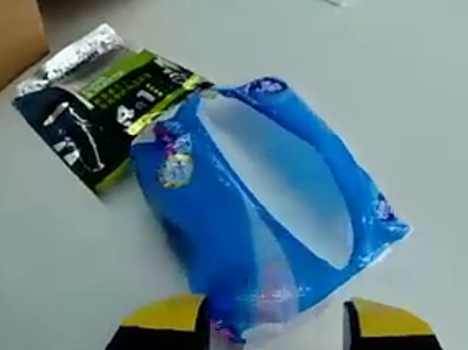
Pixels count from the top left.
1. Turning the image 90 degrees clockwise, in which half would the cardboard shoe box at (5,43) land, bottom or top?
Top.
2. Would taping a card over the left half of the image leave the cardboard shoe box at (5,43) mostly uncovered?
No.
